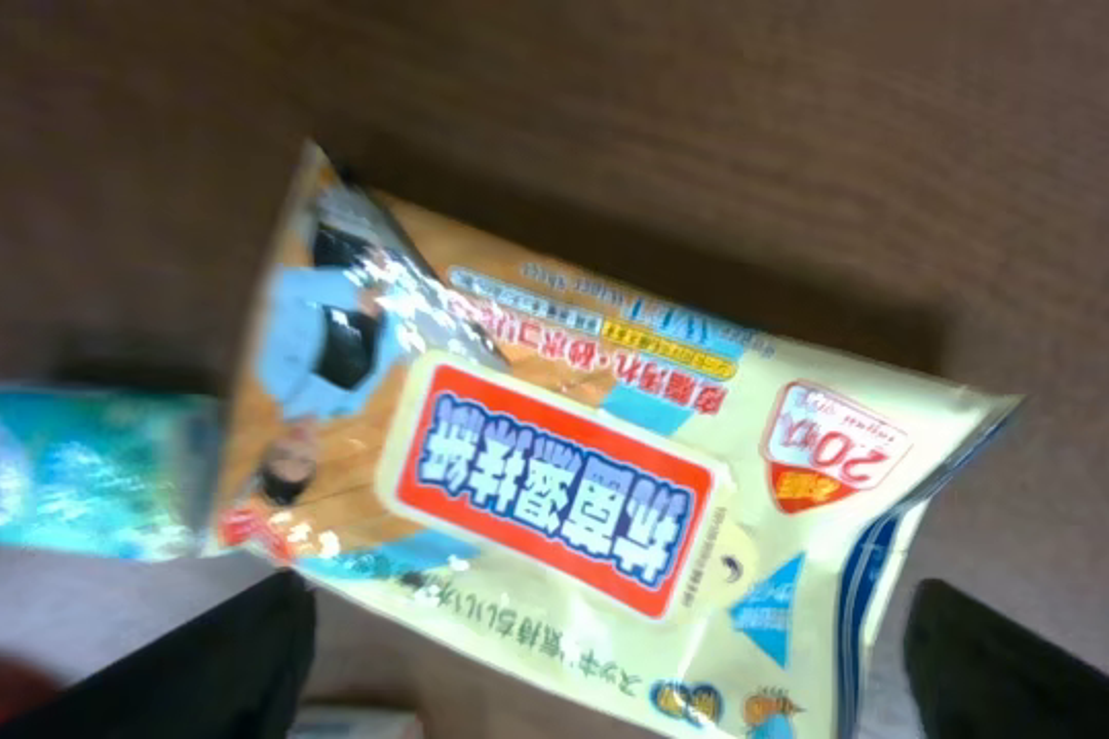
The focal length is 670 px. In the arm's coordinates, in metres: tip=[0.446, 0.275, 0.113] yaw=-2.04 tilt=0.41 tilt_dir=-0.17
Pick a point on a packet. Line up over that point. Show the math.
Packet: pixel (600, 481)
Spot straight below the gripper: (648, 484)
Gap right in the image ≈ -0.013 m
Gap up in the image ≈ 0.000 m
Image right, in the arm's axes = (cos(yaw), sin(yaw)) = (cos(-2.04), sin(-2.04)) = (-0.452, -0.892)
Image up, in the arm's axes = (-sin(yaw), cos(yaw)) = (0.892, -0.452)
Move = gap right × image right + gap up × image up = -0.013 × (-0.452, -0.892) + 0.000 × (0.892, -0.452) = (0.006, 0.012) m
Goal = tip + move = (0.446, 0.275) + (0.006, 0.012) = (0.452, 0.287) m
Distance to move = √(0.006² + 0.012²) = 0.013 m
Lined up before the move (within 0.02 m)? 0.013 < 0.02, so yes
